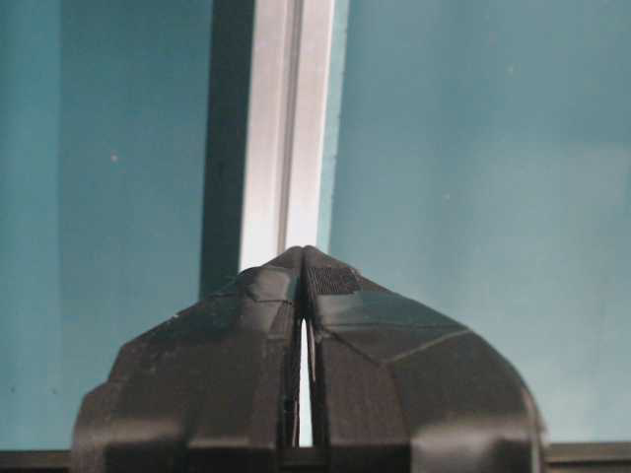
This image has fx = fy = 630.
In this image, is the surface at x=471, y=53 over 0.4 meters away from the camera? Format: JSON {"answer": false}
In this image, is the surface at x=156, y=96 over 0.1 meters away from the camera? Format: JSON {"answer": true}
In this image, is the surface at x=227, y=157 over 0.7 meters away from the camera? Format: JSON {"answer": false}
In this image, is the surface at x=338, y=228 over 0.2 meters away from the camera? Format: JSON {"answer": true}
